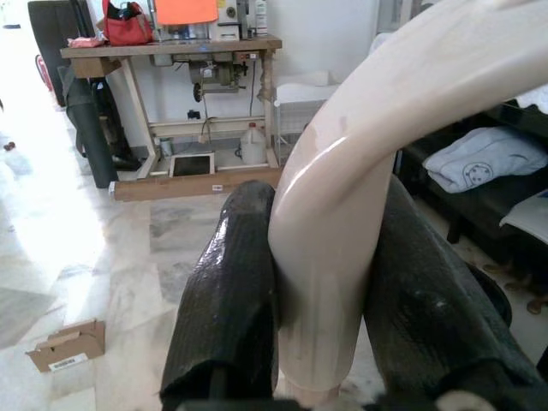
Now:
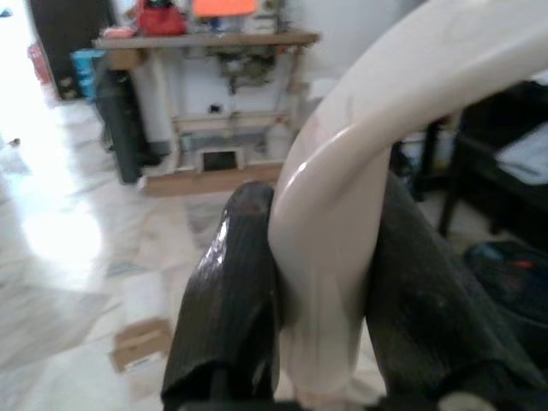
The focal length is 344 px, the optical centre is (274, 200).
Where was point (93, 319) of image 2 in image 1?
[34, 320]
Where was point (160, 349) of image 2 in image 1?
[84, 351]
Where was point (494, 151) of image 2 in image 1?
[427, 158]
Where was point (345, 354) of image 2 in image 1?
on the gripper
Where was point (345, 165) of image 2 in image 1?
moved
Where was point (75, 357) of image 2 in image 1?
[7, 356]
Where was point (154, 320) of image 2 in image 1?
[91, 322]
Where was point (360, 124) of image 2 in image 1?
moved
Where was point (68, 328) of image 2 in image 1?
[8, 328]
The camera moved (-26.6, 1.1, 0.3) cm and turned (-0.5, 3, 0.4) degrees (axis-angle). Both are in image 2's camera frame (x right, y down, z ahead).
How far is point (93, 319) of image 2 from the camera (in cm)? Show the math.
Match in image 1: (34, 320)
Lens distortion: small
Without the rotation = (34, 320) rotated by (0.5, -3, -0.4) degrees = (8, 323)
Shift in x = 8 - 93 = -85 px
Pixels from centre = 8 - 274 = -266 px
Depth = (focal length * move right - pixels from centre * move ahead) / shift = (344 * (-26.6) - (-266) * 0.3) / (-85) = (-9150.4 - (-79.8)) / (-85) = -9070.6 / (-85) = 106.7 cm
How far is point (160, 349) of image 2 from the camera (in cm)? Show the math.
Match in image 1: (84, 351)
Lens distortion: small
Without the rotation = (84, 351) rotated by (0.5, -3, -0.4) degrees = (62, 353)
Shift in x = 62 - 160 = -98 px
Pixels from centre = 62 - 274 = -212 px
Depth = (focal length * move right - pixels from centre * move ahead) / shift = (344 * (-26.6) - (-212) * 0.3) / (-98) = (-9150.4 - (-63.6)) / (-98) = -9086.8 / (-98) = 92.7 cm
